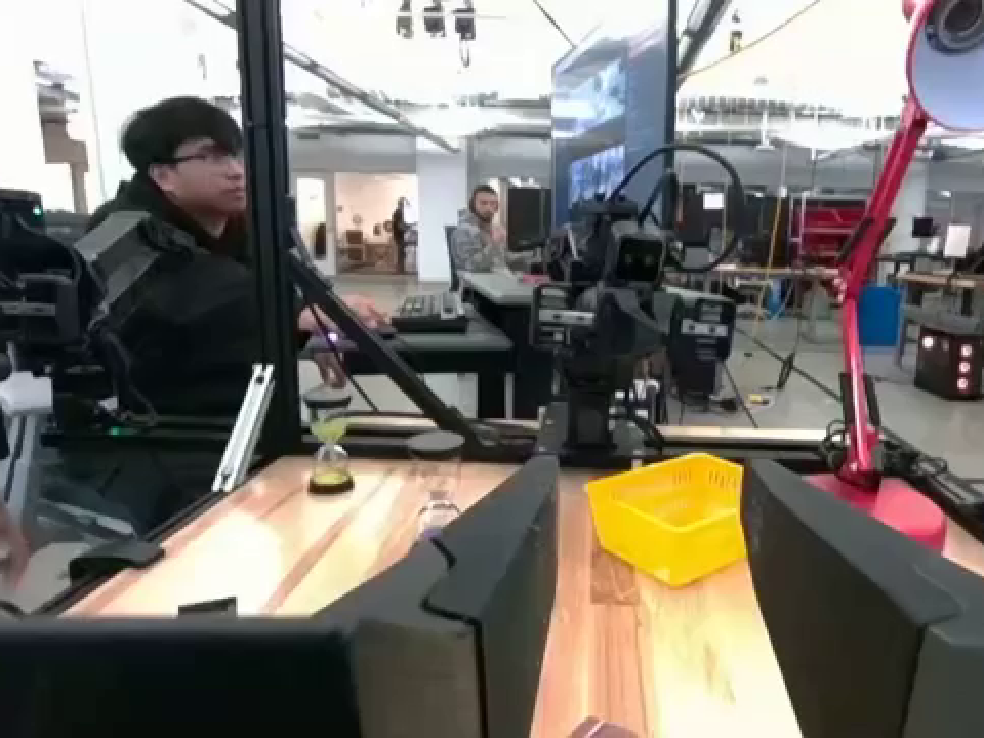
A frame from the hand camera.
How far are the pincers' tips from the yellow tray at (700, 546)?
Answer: Approx. 435 millimeters.
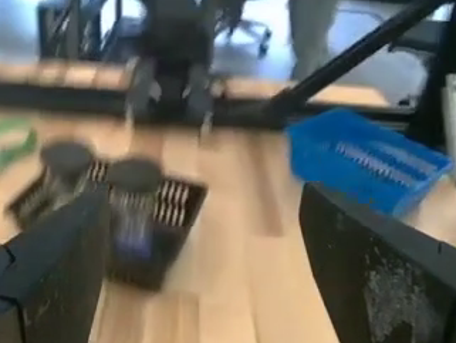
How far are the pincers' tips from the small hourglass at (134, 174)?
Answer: Approx. 262 millimeters.
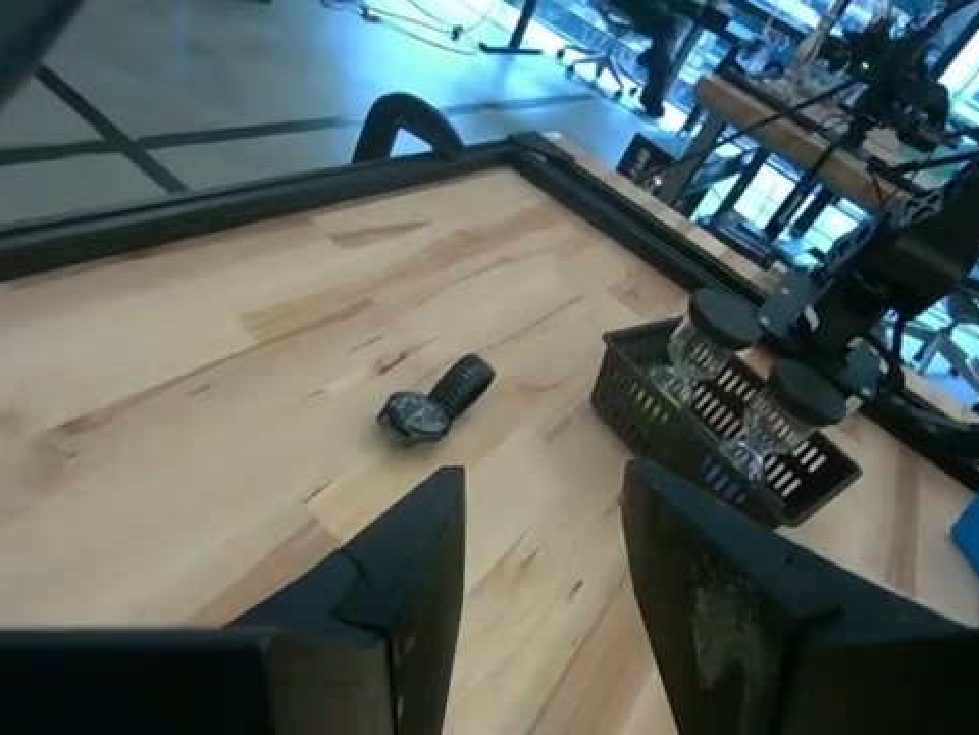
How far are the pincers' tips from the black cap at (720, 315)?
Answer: Approx. 309 millimeters.
